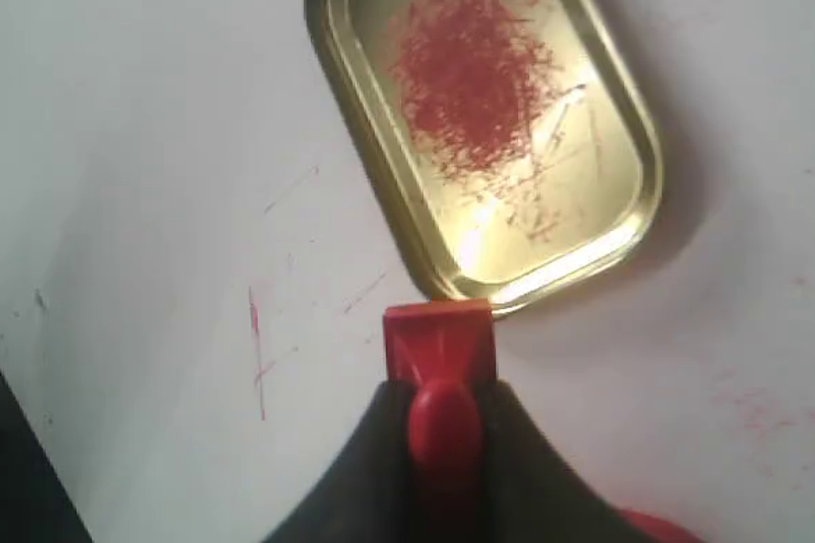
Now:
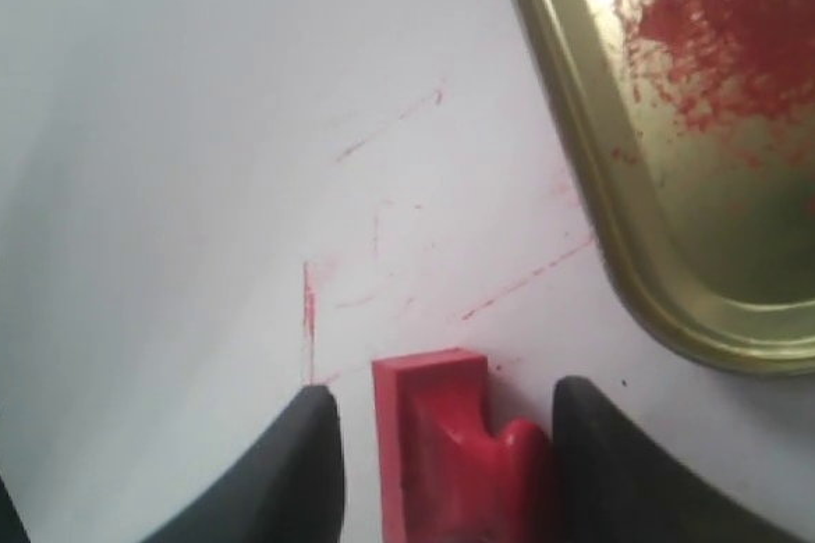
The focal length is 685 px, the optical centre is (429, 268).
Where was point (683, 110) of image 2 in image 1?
[442, 170]
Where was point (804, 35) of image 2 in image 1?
[492, 123]
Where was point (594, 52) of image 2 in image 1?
[394, 138]
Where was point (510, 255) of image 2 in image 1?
[367, 267]
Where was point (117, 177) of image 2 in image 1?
[124, 240]
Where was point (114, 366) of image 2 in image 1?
[131, 378]
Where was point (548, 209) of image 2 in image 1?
[384, 235]
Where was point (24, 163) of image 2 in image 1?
[58, 236]
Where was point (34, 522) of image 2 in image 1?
[81, 508]
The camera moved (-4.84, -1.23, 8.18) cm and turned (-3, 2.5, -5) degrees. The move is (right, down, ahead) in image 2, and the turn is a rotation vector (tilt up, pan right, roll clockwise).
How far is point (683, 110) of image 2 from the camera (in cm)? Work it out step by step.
Same point in image 1: (442, 170)
Lens distortion: small
Corrected for the turn = (442, 170) rotated by (3, -2.5, 5) degrees = (422, 133)
Parallax in x = 422 - 683 = -261 px
Pixels from centre = 422 - 429 = -7 px
Depth = (focal length · move right - pixels from centre · move ahead) / parallax = (685 · (-4.84) - (-7) · 8.18) / (-261) = (-3315.4 - (-57.26)) / (-261) = -3258.14 / (-261) = 12.5 cm
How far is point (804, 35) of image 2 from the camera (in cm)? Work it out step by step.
Same point in image 1: (492, 123)
Lens distortion: small
Corrected for the turn = (492, 123) rotated by (3, -2.5, 5) degrees = (477, 91)
Parallax in x = 477 - 804 = -327 px
Pixels from centre = 477 - 429 = 48 px
Depth = (focal length · move right - pixels from centre · move ahead) / parallax = (685 · (-4.84) - 48 · 8.18) / (-327) = (-3315.4 - 392.64) / (-327) = -3708.04 / (-327) = 11.3 cm
